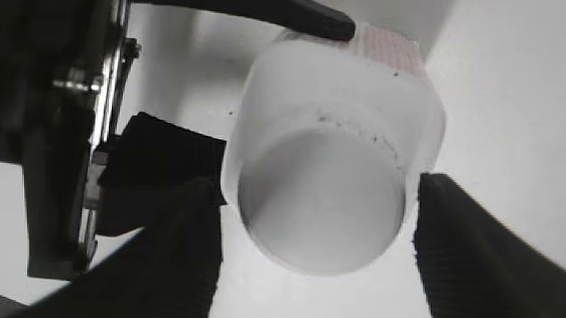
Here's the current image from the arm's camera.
Give me the depth of the cap. (in cm) Number only.

10.9

What planar move lines the claw up with the cap, no forward motion? (in cm)

right by 0.0 / up by 0.9

